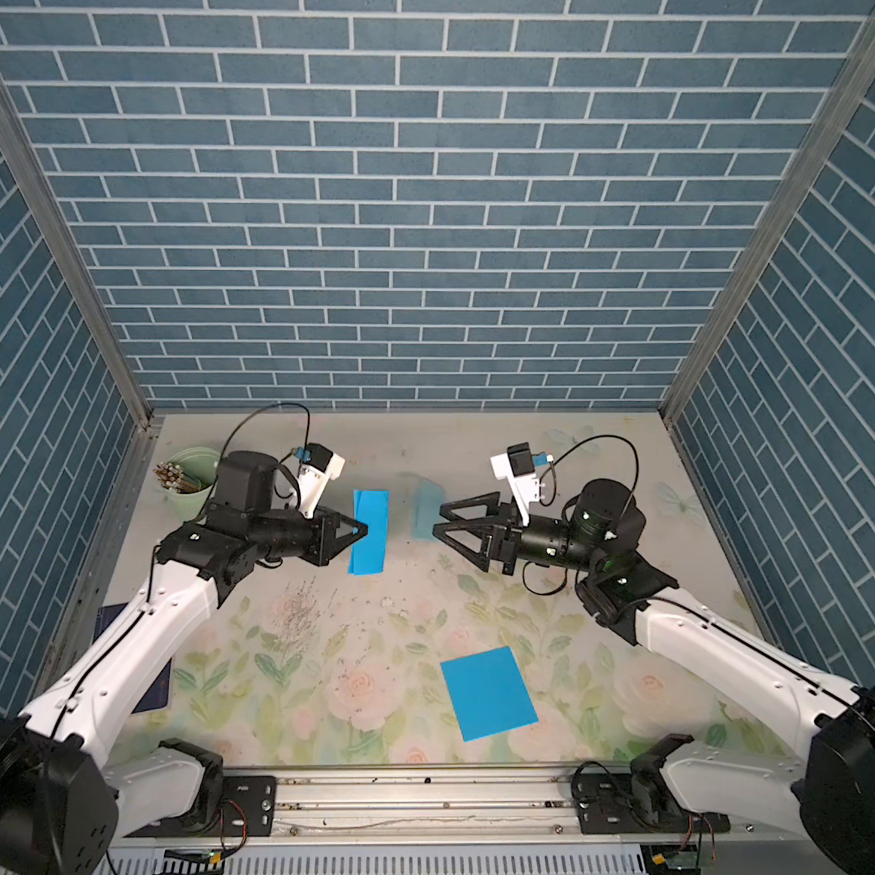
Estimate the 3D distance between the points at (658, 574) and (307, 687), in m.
0.536
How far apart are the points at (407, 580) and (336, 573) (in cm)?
12.5
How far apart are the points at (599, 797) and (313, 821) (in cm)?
38.7
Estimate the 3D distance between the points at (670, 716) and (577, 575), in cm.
38.8
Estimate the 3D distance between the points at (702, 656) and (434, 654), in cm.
44.9
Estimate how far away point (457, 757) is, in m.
0.795
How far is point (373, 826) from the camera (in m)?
0.738
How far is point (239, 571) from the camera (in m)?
0.585
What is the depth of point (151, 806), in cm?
55.4
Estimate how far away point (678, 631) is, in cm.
54.4
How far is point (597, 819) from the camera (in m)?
0.739
